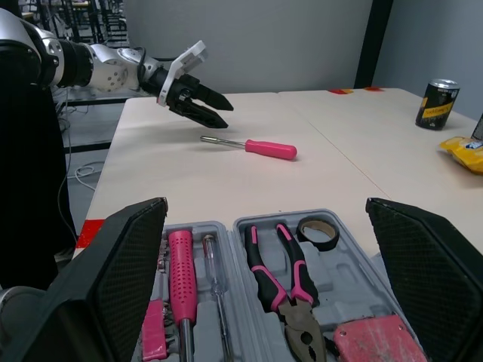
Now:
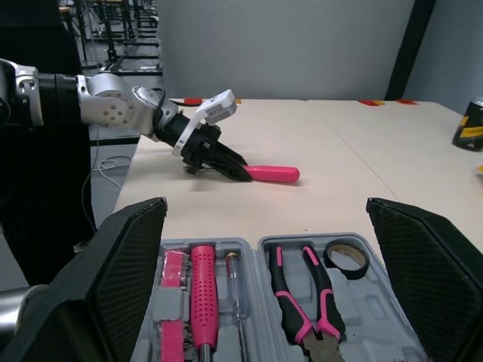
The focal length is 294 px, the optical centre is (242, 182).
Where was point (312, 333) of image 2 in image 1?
[286, 300]
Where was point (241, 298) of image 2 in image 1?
[218, 275]
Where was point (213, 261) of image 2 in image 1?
[190, 244]
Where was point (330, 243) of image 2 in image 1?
[303, 220]
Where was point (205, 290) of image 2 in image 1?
[183, 270]
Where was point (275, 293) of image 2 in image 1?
[251, 268]
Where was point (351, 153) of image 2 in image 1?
[321, 139]
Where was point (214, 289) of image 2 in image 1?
[192, 269]
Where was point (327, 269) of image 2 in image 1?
[300, 243]
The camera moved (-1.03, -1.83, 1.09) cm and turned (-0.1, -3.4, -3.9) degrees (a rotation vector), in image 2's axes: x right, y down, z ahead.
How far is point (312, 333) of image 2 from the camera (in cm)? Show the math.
Same point in image 1: (286, 300)
Lens distortion: small
With the camera's turn undone = (286, 300) rotated by (0.1, 3.4, 3.9) degrees = (296, 304)
Disparity in y = 304 - 333 = -29 px
Pixels from centre = 304 - 182 = 122 px
Depth = (focal length × move down - pixels from centre × move ahead) / disparity = (294 × (-1.83) - 122 × 1.09) / (-29) = (-538.02 - 132.98) / (-29) = -671 / (-29) = 23.1 cm
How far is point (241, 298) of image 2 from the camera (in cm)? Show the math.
Same point in image 1: (218, 275)
Lens distortion: small
With the camera's turn undone = (218, 275) rotated by (0.1, 3.4, 3.9) degrees = (229, 273)
Disparity in y = 273 - 298 = -25 px
Pixels from centre = 273 - 182 = 91 px
Depth = (focal length × move down - pixels from centre × move ahead) / disparity = (294 × (-1.83) - 91 × 1.09) / (-25) = (-538.02 - 99.19) / (-25) = -637.21 / (-25) = 25.5 cm
